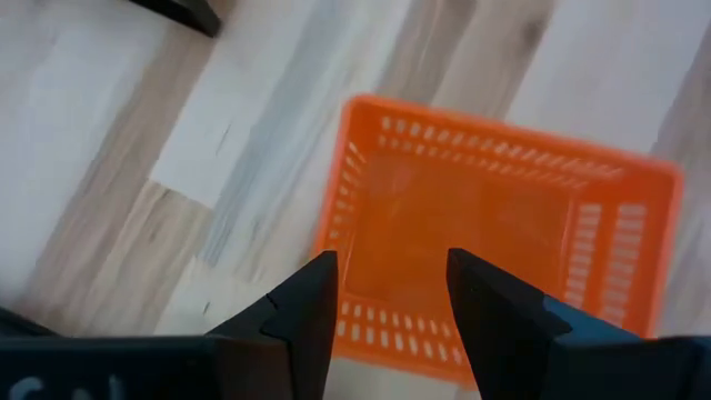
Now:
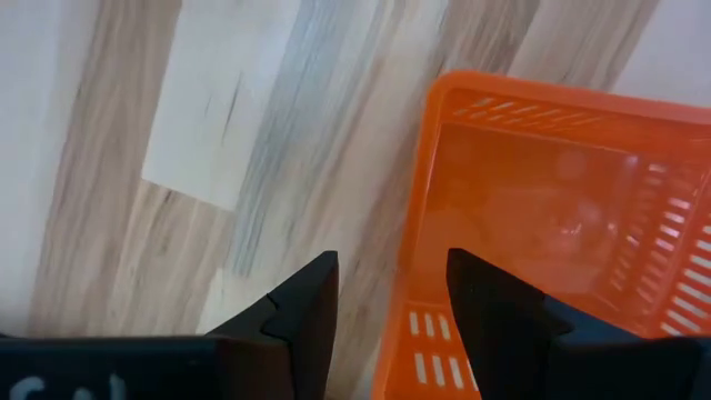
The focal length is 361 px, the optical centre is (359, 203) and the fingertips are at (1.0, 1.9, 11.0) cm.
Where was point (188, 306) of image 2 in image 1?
[161, 287]
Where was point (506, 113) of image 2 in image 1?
[413, 138]
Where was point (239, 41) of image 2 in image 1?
[238, 93]
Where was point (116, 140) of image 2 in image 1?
[137, 148]
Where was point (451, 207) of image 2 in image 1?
[378, 217]
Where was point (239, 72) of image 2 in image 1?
[233, 115]
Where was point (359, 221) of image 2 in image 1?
[308, 225]
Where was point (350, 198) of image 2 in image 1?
[303, 207]
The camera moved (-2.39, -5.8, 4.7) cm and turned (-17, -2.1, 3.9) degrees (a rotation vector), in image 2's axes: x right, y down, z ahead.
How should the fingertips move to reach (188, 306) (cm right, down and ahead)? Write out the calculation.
Same point in image 1: (161, 287)
Lens distortion: small
With the camera's turn undone = (161, 287) rotated by (17, 2.1, -3.9) degrees = (186, 190)
Disparity in y = 190 − 306 = -116 px
Pixels from centre = 190 − 203 = -13 px
Depth = (focal length × move down − pixels from centre × move ahead) / disparity = (361 × (-5.8) − (-13) × 4.7) / (-116) = (-2093.8 − (-61.1)) / (-116) = -2032.7 / (-116) = 17.5 cm
Right of the camera = (x − centre x) × depth / focal length = (188 − 359) × 17.5 / 361 = -8.3 cm
Down from the camera = (y − centre y) × depth / focal length = (306 − 203) × 17.5 / 361 = 5.0 cm
Offset = (right, down, depth) − fingertips = (-8.3, 5.0, 17.5) − (1.0, 1.9, 11.0) = (-9.3, 3.1, 6.5) cm
Between the fingers? no
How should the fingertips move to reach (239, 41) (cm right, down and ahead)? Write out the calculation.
Same point in image 1: (238, 93)
Lens distortion: small
With the camera's turn undone = (238, 93) rotated by (17, 2.1, -3.9) degrees = (224, -27)
Disparity in y = -27 − 41 = -68 px
Pixels from centre = -27 − 203 = -230 px
Depth = (focal length × move down − pixels from centre × move ahead) / disparity = (361 × (-5.8) − (-230) × 4.7) / (-68) = (-2093.8 − (-1081)) / (-68) = -1012.8 / (-68) = 14.9 cm
Right of the camera = (x − centre x) × depth / focal length = (239 − 359) × 14.9 / 361 = -5.0 cm
Down from the camera = (y − centre y) × depth / focal length = (41 − 203) × 14.9 / 361 = -6.7 cm
Offset = (right, down, depth) − fingertips = (-5.0, -6.7, 14.9) − (1.0, 1.9, 11.0) = (-6.0, -8.6, 3.9) cm
Between the fingers? no
